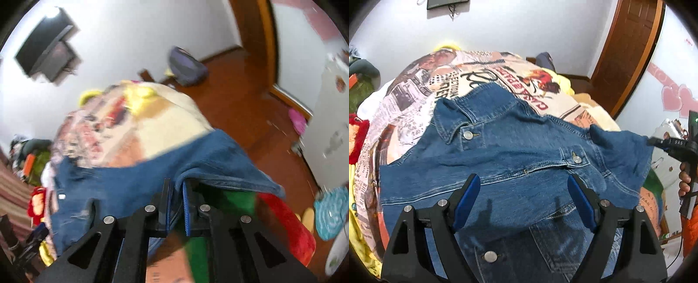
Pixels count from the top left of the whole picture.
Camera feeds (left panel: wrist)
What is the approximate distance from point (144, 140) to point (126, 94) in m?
0.314

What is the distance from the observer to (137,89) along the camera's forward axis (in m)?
0.478

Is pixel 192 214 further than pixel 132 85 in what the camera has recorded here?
No

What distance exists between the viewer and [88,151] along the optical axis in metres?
0.377

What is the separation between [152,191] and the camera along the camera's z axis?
0.624ft

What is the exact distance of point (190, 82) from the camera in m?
1.257

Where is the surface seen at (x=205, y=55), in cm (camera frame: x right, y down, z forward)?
(39.8, -122.4, 145.8)

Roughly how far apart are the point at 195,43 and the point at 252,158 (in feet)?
4.900

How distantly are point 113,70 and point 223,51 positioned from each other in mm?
1492

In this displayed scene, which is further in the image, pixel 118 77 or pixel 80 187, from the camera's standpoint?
pixel 118 77

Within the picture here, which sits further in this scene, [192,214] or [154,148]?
[154,148]

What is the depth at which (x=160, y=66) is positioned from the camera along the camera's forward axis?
1375mm

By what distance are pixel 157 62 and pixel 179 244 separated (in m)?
1.638

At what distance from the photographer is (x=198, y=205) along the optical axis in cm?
8.2

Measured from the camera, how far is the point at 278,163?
2.031 feet

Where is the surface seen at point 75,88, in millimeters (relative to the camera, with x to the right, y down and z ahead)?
(-1131, -668, 1092)

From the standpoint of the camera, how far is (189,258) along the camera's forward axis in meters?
0.134
